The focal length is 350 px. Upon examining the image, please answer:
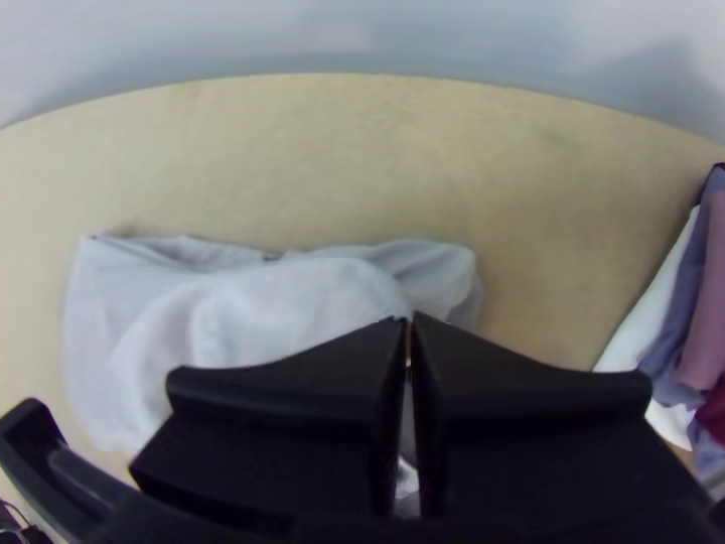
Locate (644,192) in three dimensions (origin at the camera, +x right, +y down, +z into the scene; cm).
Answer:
(21.4, -5.5, 19.4)

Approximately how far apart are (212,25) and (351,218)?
0.698 feet

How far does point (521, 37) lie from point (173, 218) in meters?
0.310

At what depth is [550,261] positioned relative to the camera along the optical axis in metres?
0.199

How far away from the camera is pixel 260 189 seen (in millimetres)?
222

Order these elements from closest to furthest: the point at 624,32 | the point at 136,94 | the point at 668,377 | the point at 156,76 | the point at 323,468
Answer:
1. the point at 323,468
2. the point at 668,377
3. the point at 624,32
4. the point at 136,94
5. the point at 156,76

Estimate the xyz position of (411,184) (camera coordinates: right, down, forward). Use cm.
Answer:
(3.0, -5.5, 21.2)

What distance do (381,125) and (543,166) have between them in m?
0.116

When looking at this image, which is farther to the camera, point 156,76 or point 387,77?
point 156,76

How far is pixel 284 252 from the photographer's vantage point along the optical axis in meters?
0.216

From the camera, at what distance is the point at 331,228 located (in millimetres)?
214

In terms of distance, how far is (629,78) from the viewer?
0.222m

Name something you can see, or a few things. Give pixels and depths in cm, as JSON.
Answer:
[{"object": "light wooden table", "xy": [330, 152], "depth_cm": 22.0}, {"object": "pale wall", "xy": [330, 31], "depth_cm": 23.4}]

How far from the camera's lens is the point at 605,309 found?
0.627 ft

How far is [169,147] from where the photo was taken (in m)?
0.234

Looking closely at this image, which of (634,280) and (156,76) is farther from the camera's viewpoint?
(156,76)

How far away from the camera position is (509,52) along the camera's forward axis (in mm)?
235

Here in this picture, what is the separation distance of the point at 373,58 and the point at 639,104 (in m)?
0.294
